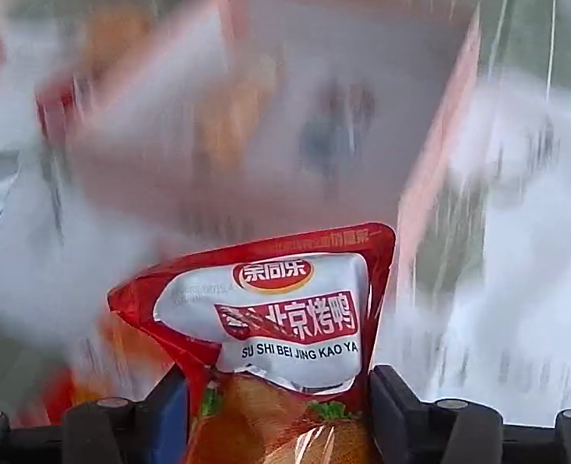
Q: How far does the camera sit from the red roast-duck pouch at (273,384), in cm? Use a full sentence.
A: Along the camera's viewing axis, the red roast-duck pouch at (273,384) is 13.0 centimeters out.
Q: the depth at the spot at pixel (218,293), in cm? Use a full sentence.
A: Seen from the camera, the spot at pixel (218,293) lies at a depth of 13.9 centimeters.
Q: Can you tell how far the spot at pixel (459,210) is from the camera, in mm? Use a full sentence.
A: From the viewpoint of this photo, the spot at pixel (459,210) is 328 millimeters away.
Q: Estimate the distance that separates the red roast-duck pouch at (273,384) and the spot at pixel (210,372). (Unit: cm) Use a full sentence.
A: distance from the red roast-duck pouch at (273,384) to the spot at pixel (210,372) is roughly 1.5 centimeters
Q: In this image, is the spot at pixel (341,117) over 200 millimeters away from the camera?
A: Yes
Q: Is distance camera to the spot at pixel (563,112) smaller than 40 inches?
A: Yes
